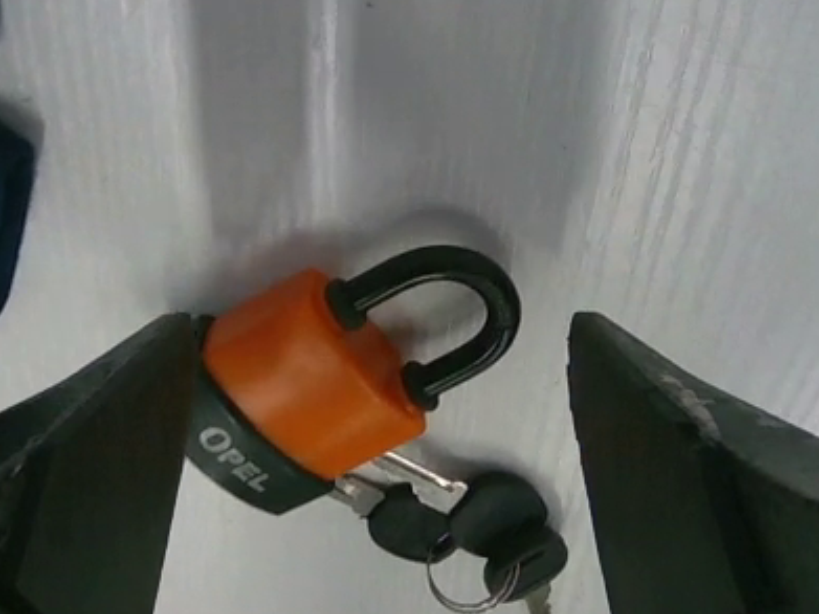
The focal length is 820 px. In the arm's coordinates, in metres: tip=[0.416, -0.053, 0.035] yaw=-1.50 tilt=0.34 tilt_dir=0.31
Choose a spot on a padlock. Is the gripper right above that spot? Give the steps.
Padlock: pixel (319, 386)
Going straight down, the gripper lands at: (381, 307)
Error right in the picture ≈ -0.011 m
Error up in the picture ≈ -0.013 m
Picture right, in the arm's axes = (cos(yaw), sin(yaw)) = (cos(-1.50), sin(-1.50)) = (0.071, -0.997)
Picture up, in the arm's axes = (-sin(yaw), cos(yaw)) = (0.997, 0.071)
Move = error right · picture right + error up · picture up = -0.011 · (0.071, -0.997) + (-0.013) · (0.997, 0.071) = (-0.014, 0.010) m
New position = tip + move = (0.416, -0.053) + (-0.014, 0.010) = (0.402, -0.043) m
Distance to move = √((-0.014)² + 0.010²) = 0.017 m
Lined up (within 0.02 m)? 0.017 < 0.02, so yes
